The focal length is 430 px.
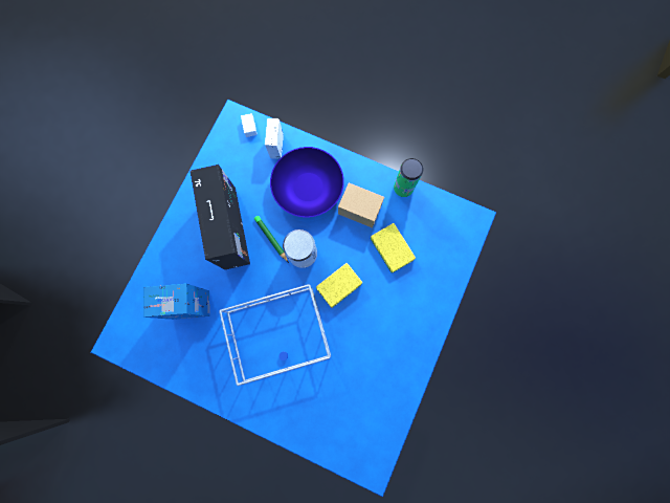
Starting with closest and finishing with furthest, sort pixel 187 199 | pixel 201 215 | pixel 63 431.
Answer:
1. pixel 201 215
2. pixel 187 199
3. pixel 63 431

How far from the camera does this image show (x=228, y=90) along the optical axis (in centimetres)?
209.2

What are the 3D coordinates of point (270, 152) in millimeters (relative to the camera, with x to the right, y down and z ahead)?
(-164, -253, 1088)

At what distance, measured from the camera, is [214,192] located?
0.945 meters

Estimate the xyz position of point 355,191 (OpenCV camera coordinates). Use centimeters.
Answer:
(5.0, -14.7, 103.8)

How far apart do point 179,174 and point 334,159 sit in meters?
1.199

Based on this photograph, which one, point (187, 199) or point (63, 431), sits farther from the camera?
point (63, 431)

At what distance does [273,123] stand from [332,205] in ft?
0.824

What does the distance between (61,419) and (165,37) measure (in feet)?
6.070

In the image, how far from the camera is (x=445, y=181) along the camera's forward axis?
1992 mm

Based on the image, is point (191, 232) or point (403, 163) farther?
point (191, 232)

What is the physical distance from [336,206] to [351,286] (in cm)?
21.6

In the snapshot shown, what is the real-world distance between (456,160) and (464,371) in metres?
0.959

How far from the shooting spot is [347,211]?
3.397ft

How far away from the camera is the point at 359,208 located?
1031 millimetres

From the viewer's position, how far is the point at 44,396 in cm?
183.7

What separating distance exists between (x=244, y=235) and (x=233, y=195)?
103 millimetres

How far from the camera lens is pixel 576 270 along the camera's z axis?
190.7 centimetres

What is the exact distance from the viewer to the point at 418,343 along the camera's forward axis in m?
1.035

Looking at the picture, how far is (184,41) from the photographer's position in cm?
214.6

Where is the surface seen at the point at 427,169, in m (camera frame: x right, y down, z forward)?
(0.436, -0.386, 2.004)

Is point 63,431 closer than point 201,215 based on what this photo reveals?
No

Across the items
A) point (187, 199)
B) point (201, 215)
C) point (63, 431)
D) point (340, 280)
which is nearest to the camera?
point (201, 215)
